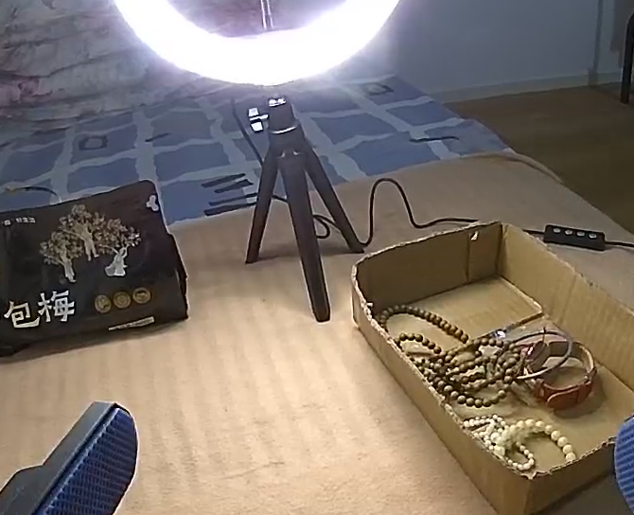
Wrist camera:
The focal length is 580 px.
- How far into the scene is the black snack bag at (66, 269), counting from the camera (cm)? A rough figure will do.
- approx. 51 centimetres
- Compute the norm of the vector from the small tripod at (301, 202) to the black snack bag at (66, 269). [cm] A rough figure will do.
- approx. 23 centimetres
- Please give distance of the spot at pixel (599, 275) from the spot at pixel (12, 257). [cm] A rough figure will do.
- approx. 58 centimetres
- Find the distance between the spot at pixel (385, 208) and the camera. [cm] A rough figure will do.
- approx. 71 centimetres
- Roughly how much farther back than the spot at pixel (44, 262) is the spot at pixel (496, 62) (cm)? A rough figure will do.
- approx. 147 centimetres
